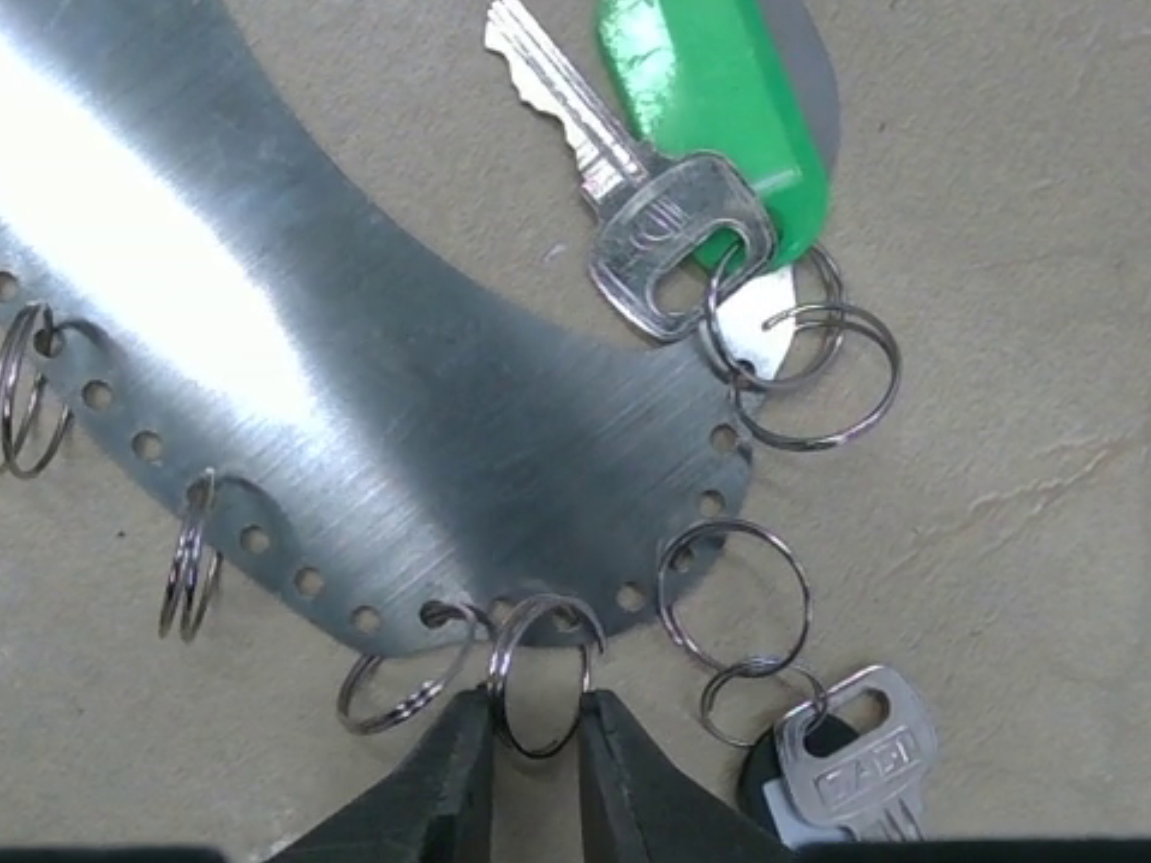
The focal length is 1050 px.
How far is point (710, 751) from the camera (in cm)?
15.8
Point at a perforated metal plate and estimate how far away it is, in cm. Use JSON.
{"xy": [464, 453], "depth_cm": 15.0}
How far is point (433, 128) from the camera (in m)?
0.15
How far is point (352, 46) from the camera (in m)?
0.14
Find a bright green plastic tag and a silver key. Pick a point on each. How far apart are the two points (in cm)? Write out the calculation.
Bright green plastic tag: at (705, 87), depth: about 14.7 cm
Silver key: at (669, 200), depth: about 14.9 cm
Gap across the image: about 1.6 cm
Depth gap = 14.9 - 14.7 = 0.2 cm
Distance = sqrt(gap across the image^2 + depth gap^2) = sqrt(1.6^2 + 0.2^2) = 1.6 cm
